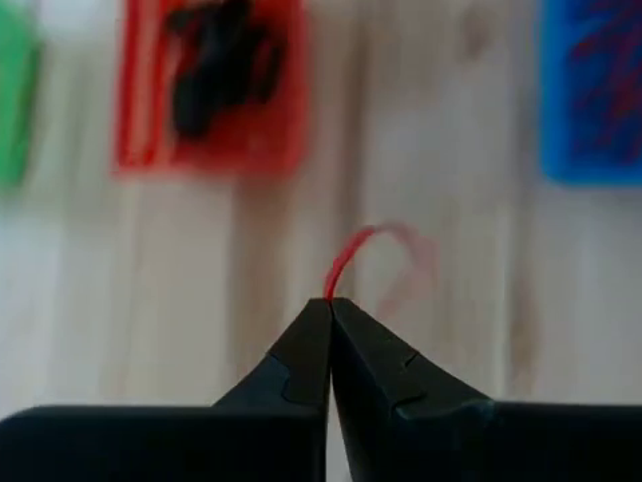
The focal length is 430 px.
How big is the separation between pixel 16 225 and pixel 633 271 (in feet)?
1.36

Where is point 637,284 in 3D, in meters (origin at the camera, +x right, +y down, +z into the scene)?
(0.173, 0.024, 0.247)

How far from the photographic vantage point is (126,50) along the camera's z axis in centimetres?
25.0

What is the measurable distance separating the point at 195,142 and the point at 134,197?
6.2 cm

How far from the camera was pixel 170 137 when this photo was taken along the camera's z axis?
279 millimetres

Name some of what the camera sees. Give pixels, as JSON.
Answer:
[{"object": "thin red-orange rubber band", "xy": [347, 259]}]

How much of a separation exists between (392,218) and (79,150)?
0.24m

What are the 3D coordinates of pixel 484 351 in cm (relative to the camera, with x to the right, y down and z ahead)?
(9.5, 6.4, 25.7)

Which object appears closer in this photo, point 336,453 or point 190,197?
point 336,453

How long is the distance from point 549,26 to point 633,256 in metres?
0.14

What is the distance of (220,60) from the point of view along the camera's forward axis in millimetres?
263

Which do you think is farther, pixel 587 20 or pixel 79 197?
pixel 79 197

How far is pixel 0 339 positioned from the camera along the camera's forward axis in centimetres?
31.2

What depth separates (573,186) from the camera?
0.26 metres

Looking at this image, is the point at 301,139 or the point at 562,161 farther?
the point at 301,139

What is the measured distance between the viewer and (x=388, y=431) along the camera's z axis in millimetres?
62

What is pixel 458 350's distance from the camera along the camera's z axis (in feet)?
0.85

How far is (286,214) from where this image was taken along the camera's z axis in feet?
0.93
